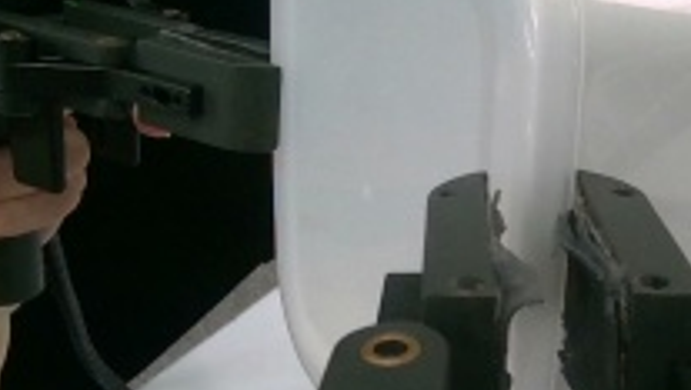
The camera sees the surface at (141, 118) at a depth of 20.0 cm.
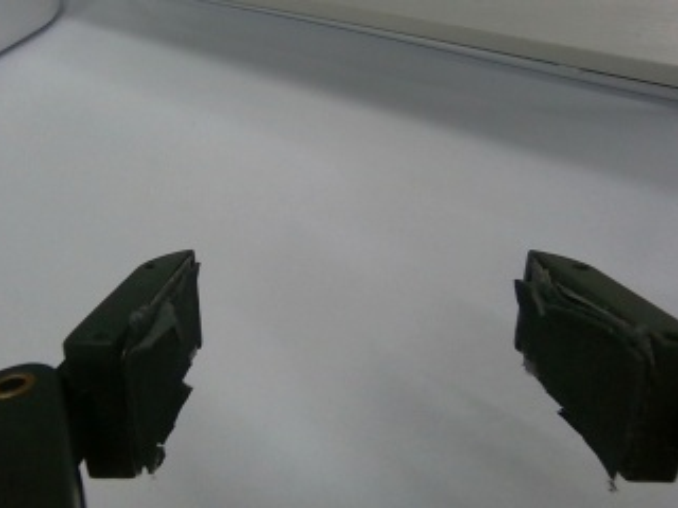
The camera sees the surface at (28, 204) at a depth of 24.6 cm.
